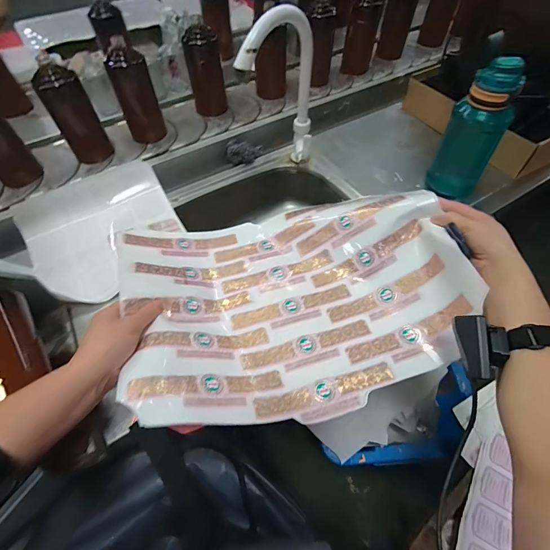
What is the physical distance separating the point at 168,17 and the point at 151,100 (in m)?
0.48

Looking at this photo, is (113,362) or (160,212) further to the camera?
(160,212)

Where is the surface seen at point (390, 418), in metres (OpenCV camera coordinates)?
(0.261, 0.324, 0.711)

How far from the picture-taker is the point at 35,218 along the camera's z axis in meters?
0.61

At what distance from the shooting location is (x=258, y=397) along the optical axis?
1.308ft

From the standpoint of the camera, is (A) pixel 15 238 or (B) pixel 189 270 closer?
(B) pixel 189 270

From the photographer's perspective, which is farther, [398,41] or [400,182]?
[398,41]

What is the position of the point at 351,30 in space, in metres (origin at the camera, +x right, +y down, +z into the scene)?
(0.203, -0.644, 0.829)

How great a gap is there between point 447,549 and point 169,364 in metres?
0.60

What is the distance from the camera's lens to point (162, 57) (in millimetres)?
775

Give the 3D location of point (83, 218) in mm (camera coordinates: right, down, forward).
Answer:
(-380, -112, 625)

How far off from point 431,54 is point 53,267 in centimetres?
115.2

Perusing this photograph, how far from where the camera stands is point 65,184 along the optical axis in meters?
0.64

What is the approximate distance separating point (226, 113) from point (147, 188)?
308mm

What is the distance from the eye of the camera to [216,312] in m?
0.48

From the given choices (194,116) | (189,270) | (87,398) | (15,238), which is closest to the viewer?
(87,398)

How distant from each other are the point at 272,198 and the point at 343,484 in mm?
859

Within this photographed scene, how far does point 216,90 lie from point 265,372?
0.68 m

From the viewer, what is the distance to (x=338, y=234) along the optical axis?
519mm

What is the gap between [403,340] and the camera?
44.8cm

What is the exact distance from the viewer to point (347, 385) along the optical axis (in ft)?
1.37

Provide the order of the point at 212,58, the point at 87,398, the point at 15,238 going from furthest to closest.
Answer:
the point at 212,58 > the point at 15,238 > the point at 87,398

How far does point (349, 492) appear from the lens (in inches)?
36.56
